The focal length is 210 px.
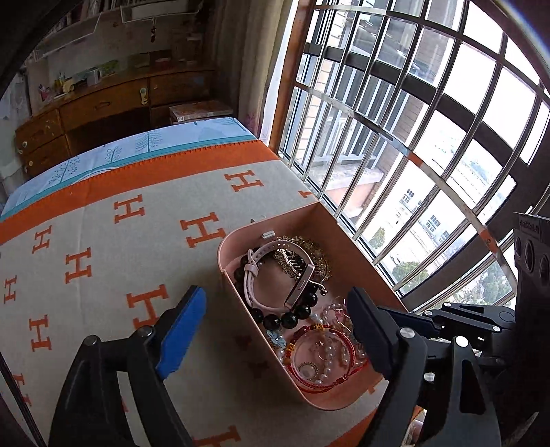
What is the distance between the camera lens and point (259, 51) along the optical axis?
1.563ft

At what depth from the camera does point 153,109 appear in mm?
778

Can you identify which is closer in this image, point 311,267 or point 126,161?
point 311,267

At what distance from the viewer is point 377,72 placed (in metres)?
0.433

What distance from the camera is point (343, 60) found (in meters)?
0.501

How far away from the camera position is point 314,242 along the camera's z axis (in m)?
0.248

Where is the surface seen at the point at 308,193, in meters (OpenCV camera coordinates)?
(0.052, -0.060, 0.316)

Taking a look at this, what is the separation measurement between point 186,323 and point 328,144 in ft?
2.653

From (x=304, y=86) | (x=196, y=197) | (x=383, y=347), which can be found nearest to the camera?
(x=383, y=347)

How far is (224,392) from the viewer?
0.453ft

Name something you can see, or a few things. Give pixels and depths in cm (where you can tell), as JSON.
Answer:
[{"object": "pink watch", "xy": [251, 275], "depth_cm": 18.2}, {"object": "black bead bracelet", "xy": [275, 322]}, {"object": "red cord bracelet", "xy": [299, 375]}, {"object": "wooden desk", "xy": [103, 103]}, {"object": "barred window", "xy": [413, 138]}, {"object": "pink tray", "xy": [347, 248], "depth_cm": 21.4}]

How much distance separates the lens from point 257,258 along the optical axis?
0.651 ft

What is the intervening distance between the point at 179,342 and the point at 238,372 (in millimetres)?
106

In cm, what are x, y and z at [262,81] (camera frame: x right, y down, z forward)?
(-3.6, -48.7, 55.0)

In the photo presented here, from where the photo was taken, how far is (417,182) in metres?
0.456

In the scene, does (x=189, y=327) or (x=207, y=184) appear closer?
(x=189, y=327)

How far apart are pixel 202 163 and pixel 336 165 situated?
1.812 ft

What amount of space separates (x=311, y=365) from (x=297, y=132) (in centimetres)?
88.7
